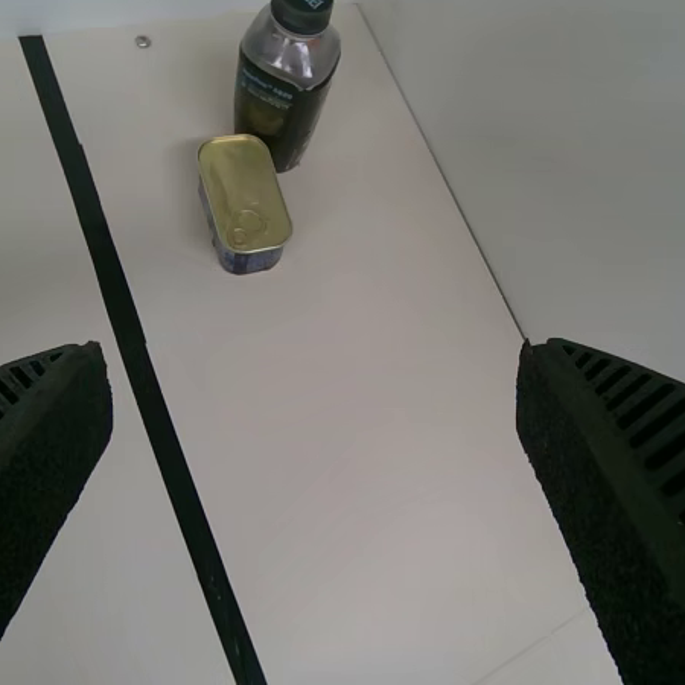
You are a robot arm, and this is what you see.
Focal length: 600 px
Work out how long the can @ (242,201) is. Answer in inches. around 4.2 inches
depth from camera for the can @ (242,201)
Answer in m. It's about 0.450 metres away.
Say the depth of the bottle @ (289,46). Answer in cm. Looks like 39.9 centimetres.
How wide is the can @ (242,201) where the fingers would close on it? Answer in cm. Probably around 5.9 centimetres.
